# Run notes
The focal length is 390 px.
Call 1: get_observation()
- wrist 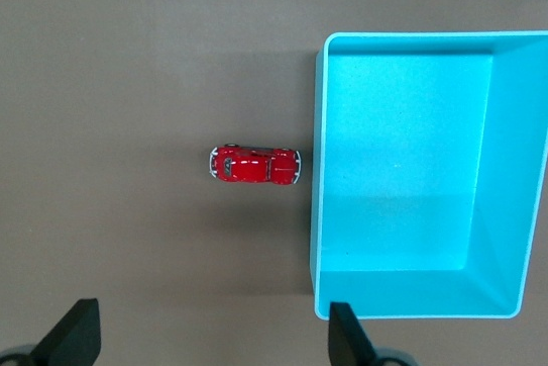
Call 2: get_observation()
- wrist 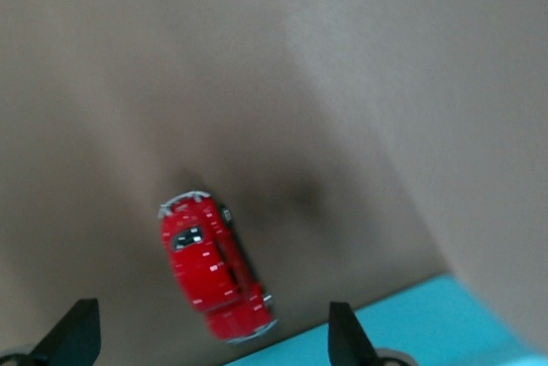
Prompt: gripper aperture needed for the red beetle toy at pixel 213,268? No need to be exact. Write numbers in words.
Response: five centimetres

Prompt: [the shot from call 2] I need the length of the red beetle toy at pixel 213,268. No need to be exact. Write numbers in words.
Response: eleven centimetres

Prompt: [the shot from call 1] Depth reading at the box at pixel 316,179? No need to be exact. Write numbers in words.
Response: forty-seven centimetres

